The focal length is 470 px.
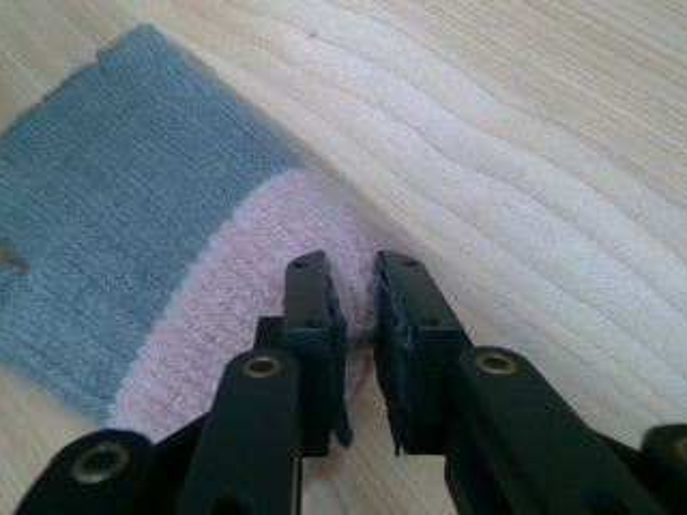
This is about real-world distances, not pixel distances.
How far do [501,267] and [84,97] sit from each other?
6.57 inches

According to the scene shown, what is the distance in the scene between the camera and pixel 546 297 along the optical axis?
0.147 m

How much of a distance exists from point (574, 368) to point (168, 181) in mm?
145

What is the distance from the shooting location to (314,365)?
74 millimetres

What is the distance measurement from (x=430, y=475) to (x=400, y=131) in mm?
111

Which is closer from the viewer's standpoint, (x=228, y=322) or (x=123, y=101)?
(x=228, y=322)

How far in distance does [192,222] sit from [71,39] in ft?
0.348

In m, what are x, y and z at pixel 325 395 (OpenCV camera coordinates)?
(-0.003, 0.022, 0.074)

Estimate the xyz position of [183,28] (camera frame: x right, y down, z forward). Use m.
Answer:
(-0.065, -0.093, 0.184)

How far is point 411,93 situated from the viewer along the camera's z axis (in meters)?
0.167

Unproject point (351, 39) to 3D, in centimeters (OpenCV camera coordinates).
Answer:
(0.3, -8.2, 17.5)

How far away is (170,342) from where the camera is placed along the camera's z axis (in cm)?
14.1

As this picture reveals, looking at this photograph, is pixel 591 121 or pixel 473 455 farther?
pixel 591 121

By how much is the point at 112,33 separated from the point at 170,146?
6.6 centimetres

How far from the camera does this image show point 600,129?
0.158 m

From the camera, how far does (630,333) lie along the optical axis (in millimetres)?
142

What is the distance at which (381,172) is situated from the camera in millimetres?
162

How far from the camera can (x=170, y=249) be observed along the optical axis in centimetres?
15.7

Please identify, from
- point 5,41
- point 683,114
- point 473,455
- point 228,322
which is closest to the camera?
point 473,455

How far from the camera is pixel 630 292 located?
5.71 inches

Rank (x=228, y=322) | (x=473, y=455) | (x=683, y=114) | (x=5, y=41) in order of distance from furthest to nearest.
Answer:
(x=5, y=41), (x=683, y=114), (x=228, y=322), (x=473, y=455)

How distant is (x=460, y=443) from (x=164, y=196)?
0.131 m

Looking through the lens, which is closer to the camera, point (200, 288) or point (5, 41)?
point (200, 288)
